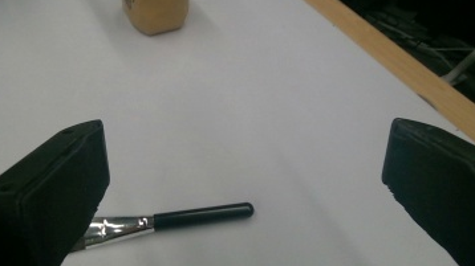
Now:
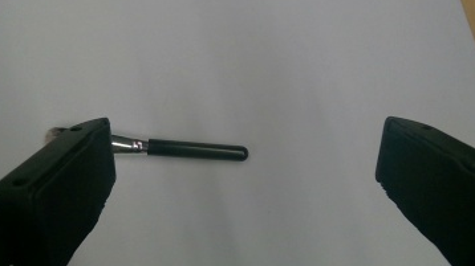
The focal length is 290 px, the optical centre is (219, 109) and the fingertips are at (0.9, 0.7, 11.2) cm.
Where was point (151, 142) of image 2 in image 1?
[157, 216]
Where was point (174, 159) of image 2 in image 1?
[181, 230]
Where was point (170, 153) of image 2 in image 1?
[177, 223]
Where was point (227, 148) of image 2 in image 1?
[233, 207]
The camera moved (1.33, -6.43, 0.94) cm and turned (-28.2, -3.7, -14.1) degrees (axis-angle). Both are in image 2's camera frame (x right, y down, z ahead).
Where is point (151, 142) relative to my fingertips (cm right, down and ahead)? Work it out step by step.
In image 1: (157, 216)
Lens distortion: small
Corrected for the turn = (157, 216) rotated by (28.2, 3.7, 14.1) degrees = (173, 55)
Parallax in y = 55 - 142 = -87 px
Pixels from centre = 55 - 109 = -54 px
Depth = (focal length * move down - pixels from centre * move ahead) / parallax = (290 * (-6.43) - (-54) * 0.94) / (-87) = (-1864.7 - (-50.76)) / (-87) = -1813.94 / (-87) = 20.8 cm
Right of the camera = (x - centre x) * depth / focal length = (151 - 219) * 20.8 / 290 = -4.9 cm
Down from the camera = (y - centre y) * depth / focal length = (142 - 109) * 20.8 / 290 = 2.4 cm
From the fingertips = (right, down, depth) - fingertips = (-4.9, 2.4, 20.8) - (0.9, 0.7, 11.2) = (-5.8, 1.7, 9.6) cm
Between the fingers? no
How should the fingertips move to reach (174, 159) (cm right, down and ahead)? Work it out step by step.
In image 1: (181, 230)
Lens distortion: small
Corrected for the turn = (181, 230) rotated by (28.2, 3.7, 14.1) degrees = (193, 72)
Parallax in y = 72 - 159 = -87 px
Pixels from centre = 72 - 109 = -37 px
Depth = (focal length * move down - pixels from centre * move ahead) / parallax = (290 * (-6.43) - (-37) * 0.94) / (-87) = (-1864.7 - (-34.78)) / (-87) = -1829.92 / (-87) = 21.0 cm
Right of the camera = (x - centre x) * depth / focal length = (174 - 219) * 21.0 / 290 = -3.3 cm
Down from the camera = (y - centre y) * depth / focal length = (159 - 109) * 21.0 / 290 = 3.6 cm
From the fingertips = (right, down, depth) - fingertips = (-3.3, 3.6, 21.0) - (0.9, 0.7, 11.2) = (-4.2, 2.9, 9.8) cm
Between the fingers? no
